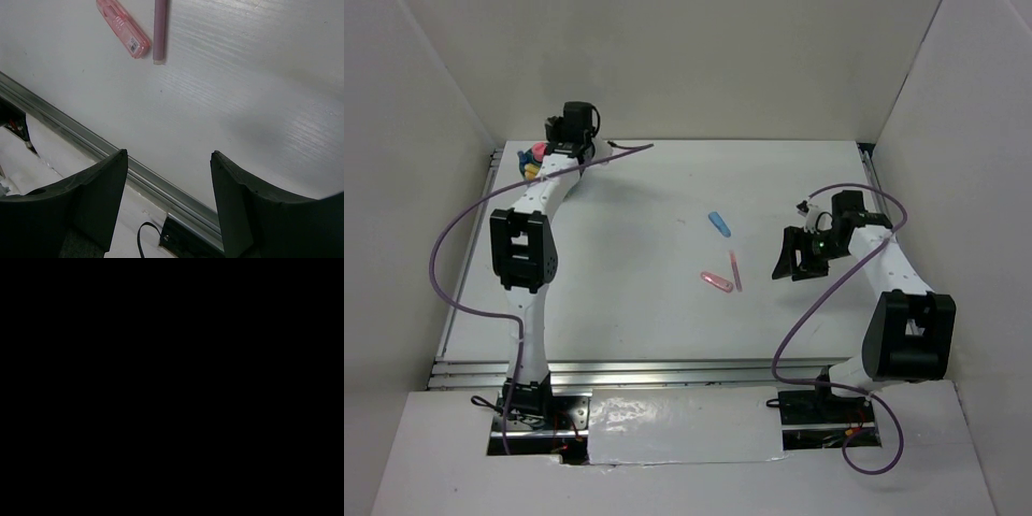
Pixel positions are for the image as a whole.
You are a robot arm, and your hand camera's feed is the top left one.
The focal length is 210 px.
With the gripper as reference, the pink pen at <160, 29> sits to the left.
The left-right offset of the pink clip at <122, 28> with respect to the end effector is 56 millimeters left.
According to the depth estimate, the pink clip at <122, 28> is 237 millimeters from the camera.
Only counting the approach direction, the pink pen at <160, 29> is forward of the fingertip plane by 137 millimeters.
